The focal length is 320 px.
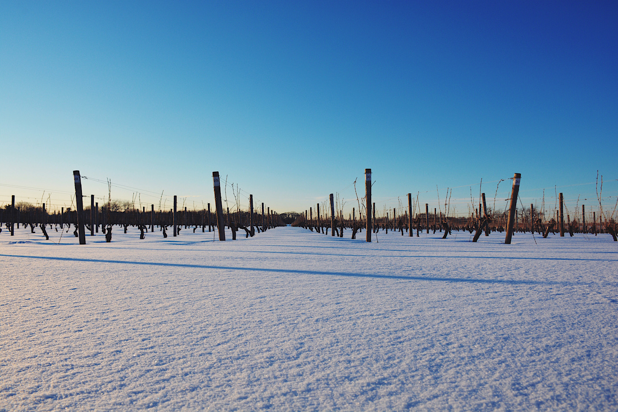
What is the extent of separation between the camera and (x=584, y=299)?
113 inches

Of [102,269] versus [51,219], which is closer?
[102,269]

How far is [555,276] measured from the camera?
156 inches

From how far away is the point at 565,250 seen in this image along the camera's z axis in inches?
310

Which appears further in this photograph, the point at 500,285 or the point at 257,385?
the point at 500,285

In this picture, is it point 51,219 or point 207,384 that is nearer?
point 207,384

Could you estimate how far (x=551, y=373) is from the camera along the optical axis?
60.2 inches

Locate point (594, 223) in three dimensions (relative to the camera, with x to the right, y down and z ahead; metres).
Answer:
(18.53, 1.11, 20.70)

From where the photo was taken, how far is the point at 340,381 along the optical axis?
1458 millimetres

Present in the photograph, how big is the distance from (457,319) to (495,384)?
3.00 feet

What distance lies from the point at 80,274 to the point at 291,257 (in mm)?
3456

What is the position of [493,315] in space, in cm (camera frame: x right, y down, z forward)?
(138, 82, 239)

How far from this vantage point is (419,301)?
2830 mm

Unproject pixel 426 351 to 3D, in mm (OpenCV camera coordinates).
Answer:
(652, 809, 1772)

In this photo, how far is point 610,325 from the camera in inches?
86.4

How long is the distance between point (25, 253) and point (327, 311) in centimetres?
811

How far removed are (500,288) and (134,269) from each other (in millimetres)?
4816

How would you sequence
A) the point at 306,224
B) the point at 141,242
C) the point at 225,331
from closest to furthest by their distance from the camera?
the point at 225,331 → the point at 141,242 → the point at 306,224

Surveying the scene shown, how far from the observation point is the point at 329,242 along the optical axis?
37.1 ft

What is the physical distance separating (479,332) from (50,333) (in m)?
2.76

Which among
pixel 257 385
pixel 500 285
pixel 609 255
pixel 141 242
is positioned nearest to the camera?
pixel 257 385

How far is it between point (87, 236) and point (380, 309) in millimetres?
18845

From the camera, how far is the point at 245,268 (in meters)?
4.84
